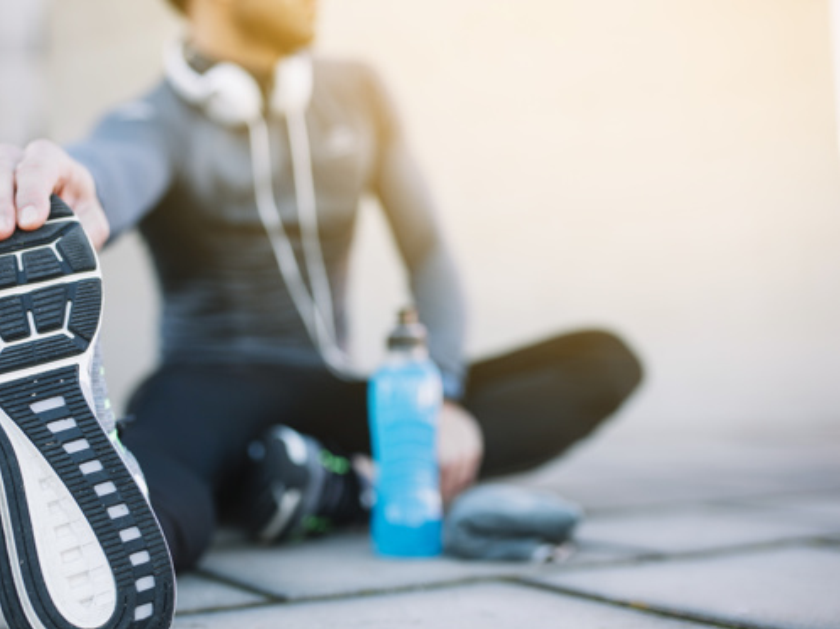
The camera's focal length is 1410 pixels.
Question: I want to know how far the black sneaker on ground seen at column 34, row 440 is from the camera.
Answer: The z-distance from the camera to the black sneaker on ground seen at column 34, row 440 is 0.96 metres.

Question: If I'm looking through this camera, how far away is the water bottle seen at column 405, row 446?
Answer: Seen from the camera, the water bottle seen at column 405, row 446 lies at a depth of 1.32 metres.

Question: Depth to the headphone ear cup seen at column 231, row 95, please.
Answer: In camera coordinates, the headphone ear cup seen at column 231, row 95 has a depth of 1.42 metres.

Question: Guess how far the point at column 422, row 552 is from the lens.
Answer: The point at column 422, row 552 is at a depth of 1.33 metres.

Question: Give me the depth of the point at column 272, row 188.
Answer: The depth of the point at column 272, row 188 is 1.48 metres.

Question: Kindly provide the distance between the point at column 272, row 188 and the water bottle seen at column 405, row 446.
Answer: The 3D distance between the point at column 272, row 188 and the water bottle seen at column 405, row 446 comes to 0.33 metres.

Question: Give me the range from the camera to the point at column 260, row 103.
Answer: The distance between the camera and the point at column 260, row 103 comes out to 1.47 metres.

Question: What's the z-distance of the point at column 250, row 154 from the camera?
Answer: In camera coordinates, the point at column 250, row 154 has a depth of 1.46 metres.

